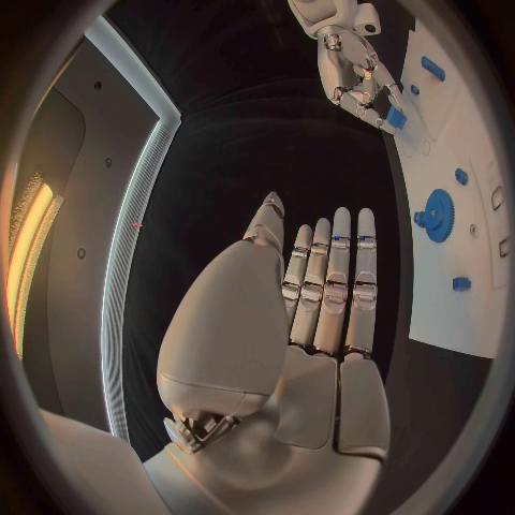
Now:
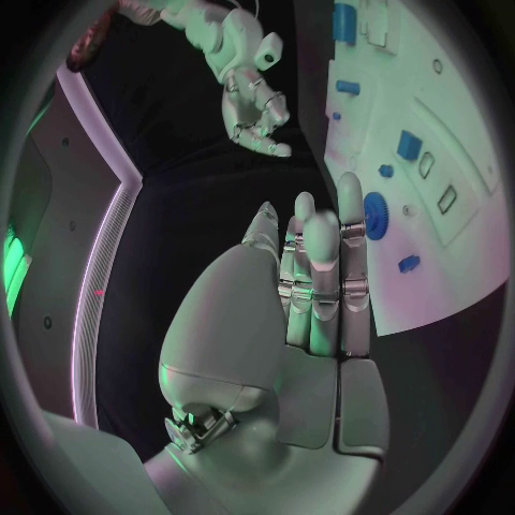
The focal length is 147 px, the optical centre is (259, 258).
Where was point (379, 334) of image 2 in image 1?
[411, 337]
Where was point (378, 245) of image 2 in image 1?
[436, 248]
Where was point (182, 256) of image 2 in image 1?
[221, 196]
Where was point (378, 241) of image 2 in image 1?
[437, 244]
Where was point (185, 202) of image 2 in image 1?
[227, 141]
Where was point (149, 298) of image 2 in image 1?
[183, 234]
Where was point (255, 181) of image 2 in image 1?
[306, 131]
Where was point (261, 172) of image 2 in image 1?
[312, 122]
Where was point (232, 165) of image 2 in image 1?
[281, 110]
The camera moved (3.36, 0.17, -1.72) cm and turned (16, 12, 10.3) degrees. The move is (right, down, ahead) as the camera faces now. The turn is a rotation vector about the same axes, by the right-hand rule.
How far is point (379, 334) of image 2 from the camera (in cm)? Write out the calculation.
In image 1: (411, 337)
Lens distortion: too large to triangulate
Depth by eye ~ 18.1 cm
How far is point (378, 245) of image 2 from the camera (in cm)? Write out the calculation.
In image 1: (436, 248)
Lens distortion: too large to triangulate
Depth by eye ~ 19.0 cm
